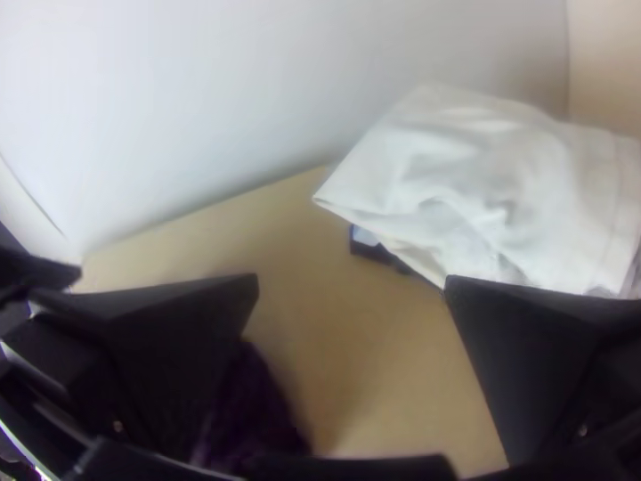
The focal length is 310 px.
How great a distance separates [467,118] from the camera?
0.231 metres

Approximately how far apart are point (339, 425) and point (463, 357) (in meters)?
0.137

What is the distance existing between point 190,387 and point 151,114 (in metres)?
0.723

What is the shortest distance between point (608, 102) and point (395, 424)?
827 mm

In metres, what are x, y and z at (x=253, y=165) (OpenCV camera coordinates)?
(-0.167, -0.180, 0.722)

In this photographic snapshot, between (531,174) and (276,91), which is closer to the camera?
(531,174)

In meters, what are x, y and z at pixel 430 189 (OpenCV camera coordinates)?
(0.075, -0.035, 0.199)

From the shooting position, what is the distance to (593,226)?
0.438ft

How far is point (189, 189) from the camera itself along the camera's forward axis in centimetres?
77.6

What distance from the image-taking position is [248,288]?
4.05 inches

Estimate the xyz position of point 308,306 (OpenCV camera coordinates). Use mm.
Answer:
(-15, 80, 365)

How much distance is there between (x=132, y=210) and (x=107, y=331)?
38.26 inches

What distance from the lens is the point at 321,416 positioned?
27.4 centimetres

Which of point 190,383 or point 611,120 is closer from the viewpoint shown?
point 190,383

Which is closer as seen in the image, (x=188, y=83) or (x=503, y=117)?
(x=503, y=117)

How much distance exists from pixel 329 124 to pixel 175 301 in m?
0.638

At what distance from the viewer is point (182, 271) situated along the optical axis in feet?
1.670

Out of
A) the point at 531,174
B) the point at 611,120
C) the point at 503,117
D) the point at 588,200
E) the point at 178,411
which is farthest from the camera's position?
the point at 611,120

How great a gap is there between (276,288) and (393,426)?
23.0cm

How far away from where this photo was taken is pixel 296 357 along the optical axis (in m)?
0.328

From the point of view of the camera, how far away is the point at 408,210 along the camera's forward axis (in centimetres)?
23.4

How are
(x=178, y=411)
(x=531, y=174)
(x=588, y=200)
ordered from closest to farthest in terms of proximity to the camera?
(x=178, y=411), (x=588, y=200), (x=531, y=174)

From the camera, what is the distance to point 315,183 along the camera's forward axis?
20.15 inches
